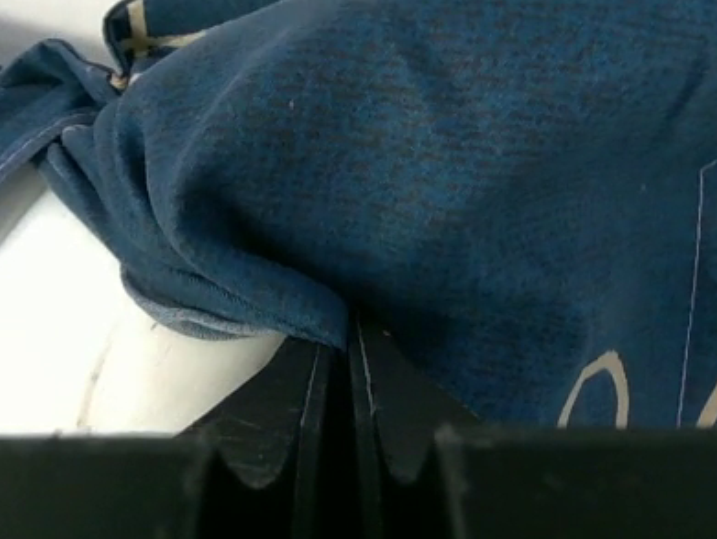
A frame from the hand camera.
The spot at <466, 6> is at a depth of 4.8 inches.
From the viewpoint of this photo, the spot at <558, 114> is 4.9 inches away.
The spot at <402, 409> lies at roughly 3.5 inches from the camera.
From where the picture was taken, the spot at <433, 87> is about 4.7 inches away.
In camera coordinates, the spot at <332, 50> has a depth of 4.6 inches.
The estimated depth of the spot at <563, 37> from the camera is 4.9 inches.
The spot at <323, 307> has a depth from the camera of 4.7 inches.
